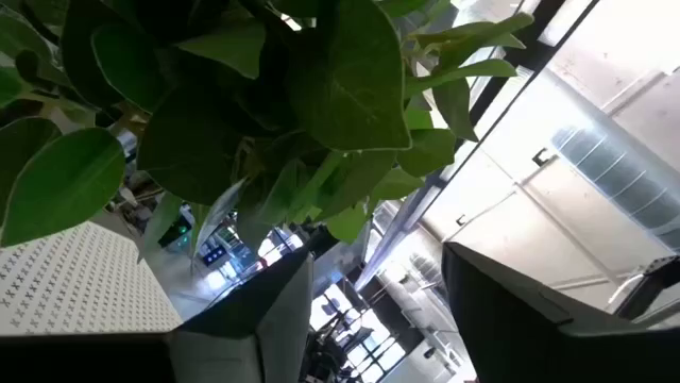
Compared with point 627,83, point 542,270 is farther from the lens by one hundred fifty-nine centimetres.
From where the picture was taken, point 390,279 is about five hundred forty-nine centimetres away.
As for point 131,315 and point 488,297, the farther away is point 131,315.
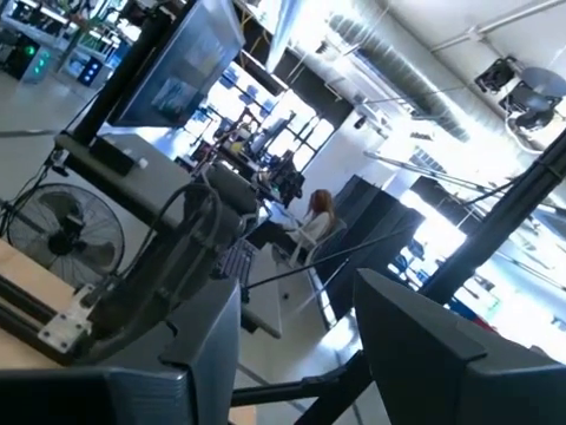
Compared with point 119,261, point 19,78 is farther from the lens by two hundred twenty-five centimetres.
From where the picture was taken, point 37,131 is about three hundred twenty-six centimetres away.
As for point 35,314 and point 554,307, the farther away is point 554,307.
